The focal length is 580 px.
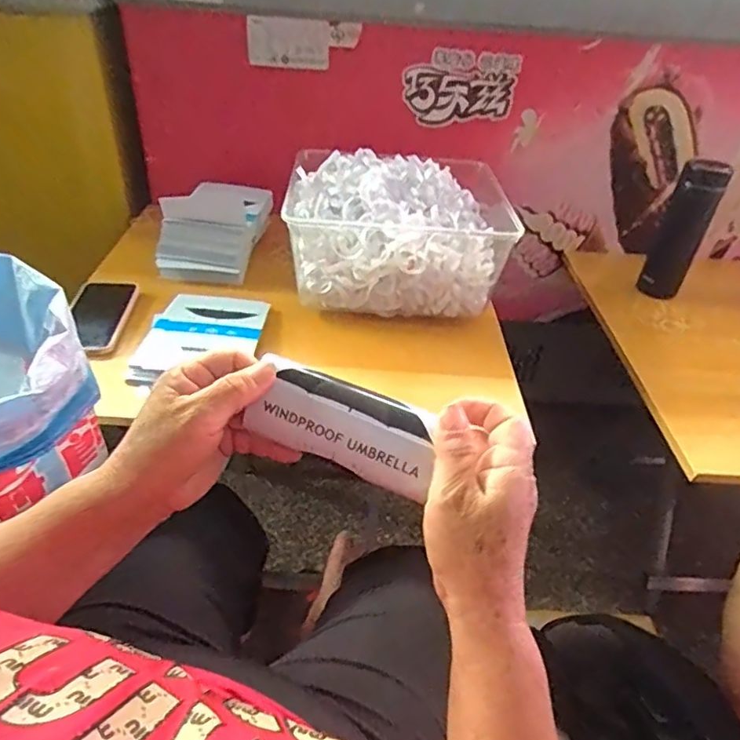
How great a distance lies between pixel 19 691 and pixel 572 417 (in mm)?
1344

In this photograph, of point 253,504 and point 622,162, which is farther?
point 253,504

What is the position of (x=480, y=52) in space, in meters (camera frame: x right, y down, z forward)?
(0.178, -0.511, 1.014)

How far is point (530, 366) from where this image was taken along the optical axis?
1.446 m

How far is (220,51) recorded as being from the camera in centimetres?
104.2

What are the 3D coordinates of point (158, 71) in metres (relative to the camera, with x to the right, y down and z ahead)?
(-0.365, -0.508, 1.054)

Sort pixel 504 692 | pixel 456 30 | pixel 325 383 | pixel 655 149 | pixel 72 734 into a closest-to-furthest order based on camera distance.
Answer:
pixel 72 734 → pixel 504 692 → pixel 325 383 → pixel 456 30 → pixel 655 149

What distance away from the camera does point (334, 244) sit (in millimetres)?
820

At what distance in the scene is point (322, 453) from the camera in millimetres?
340

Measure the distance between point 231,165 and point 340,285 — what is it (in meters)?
0.491

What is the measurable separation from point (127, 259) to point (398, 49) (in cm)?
55.8

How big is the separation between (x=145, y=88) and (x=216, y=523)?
779mm

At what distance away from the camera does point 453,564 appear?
0.282m

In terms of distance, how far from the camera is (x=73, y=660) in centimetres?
23.2

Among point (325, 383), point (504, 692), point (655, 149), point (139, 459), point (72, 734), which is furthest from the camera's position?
point (655, 149)

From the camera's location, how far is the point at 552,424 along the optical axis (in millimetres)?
1414

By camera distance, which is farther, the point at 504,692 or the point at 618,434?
the point at 618,434

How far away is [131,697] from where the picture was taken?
22.6cm

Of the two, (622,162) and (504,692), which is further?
(622,162)

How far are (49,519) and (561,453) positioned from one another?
123.9cm

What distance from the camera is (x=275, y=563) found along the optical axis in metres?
1.135

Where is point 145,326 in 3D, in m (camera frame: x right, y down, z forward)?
(-0.297, -0.054, 0.774)

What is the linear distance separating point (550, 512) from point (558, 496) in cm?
4.9
